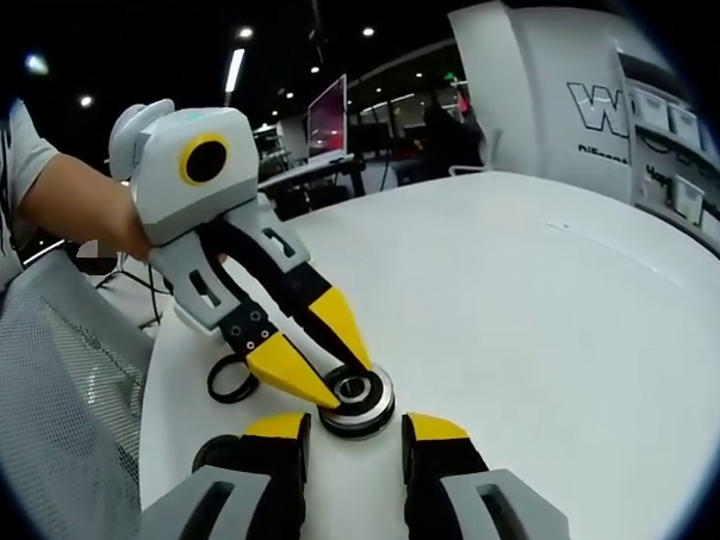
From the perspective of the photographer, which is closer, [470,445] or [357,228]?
[470,445]

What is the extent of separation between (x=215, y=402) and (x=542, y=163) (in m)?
2.35

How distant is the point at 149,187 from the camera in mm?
87

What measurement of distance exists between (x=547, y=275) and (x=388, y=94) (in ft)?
13.83

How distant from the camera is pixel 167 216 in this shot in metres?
0.10

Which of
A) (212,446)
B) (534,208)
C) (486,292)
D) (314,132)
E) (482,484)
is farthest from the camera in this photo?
(314,132)

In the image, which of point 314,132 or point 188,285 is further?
point 314,132

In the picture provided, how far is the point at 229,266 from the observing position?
0.39 meters

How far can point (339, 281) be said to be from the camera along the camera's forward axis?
0.872ft

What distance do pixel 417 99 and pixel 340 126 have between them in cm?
350.2

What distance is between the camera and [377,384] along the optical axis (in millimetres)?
119

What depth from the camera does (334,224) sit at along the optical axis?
472 millimetres

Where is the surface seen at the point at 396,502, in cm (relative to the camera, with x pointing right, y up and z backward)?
(1.7, -10.2, -7.5)

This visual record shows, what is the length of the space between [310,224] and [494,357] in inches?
17.12

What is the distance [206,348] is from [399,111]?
4.18m

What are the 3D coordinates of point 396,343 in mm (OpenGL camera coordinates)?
(26, -52, -171)

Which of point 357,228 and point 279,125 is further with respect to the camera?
point 279,125

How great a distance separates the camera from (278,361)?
0.10 metres

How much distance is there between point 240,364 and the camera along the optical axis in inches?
6.84

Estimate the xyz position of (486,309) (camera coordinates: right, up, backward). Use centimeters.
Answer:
(10.3, -3.0, -18.4)

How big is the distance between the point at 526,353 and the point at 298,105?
500.2 cm

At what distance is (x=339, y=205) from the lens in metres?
0.62

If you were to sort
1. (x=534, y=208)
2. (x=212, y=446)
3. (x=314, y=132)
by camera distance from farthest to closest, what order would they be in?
(x=314, y=132) → (x=534, y=208) → (x=212, y=446)
